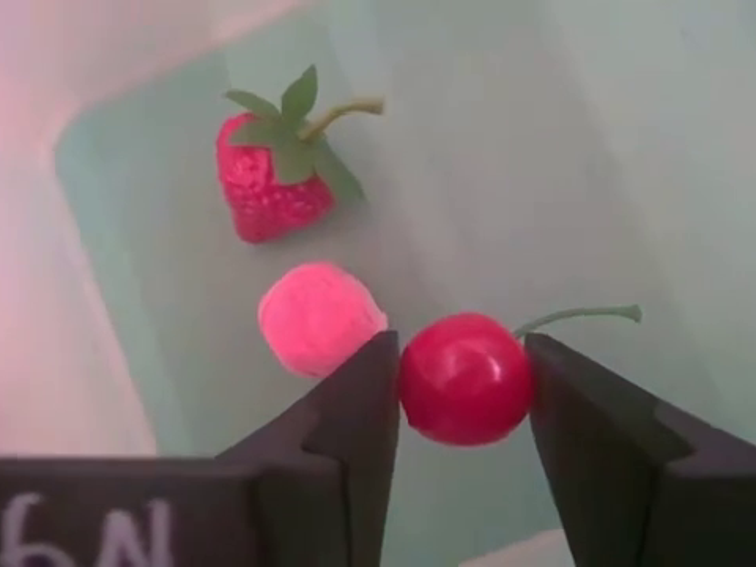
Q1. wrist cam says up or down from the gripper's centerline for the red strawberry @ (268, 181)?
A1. Up.

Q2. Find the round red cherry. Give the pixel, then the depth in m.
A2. (466, 378), 0.10 meters

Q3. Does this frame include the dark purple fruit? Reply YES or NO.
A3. NO.

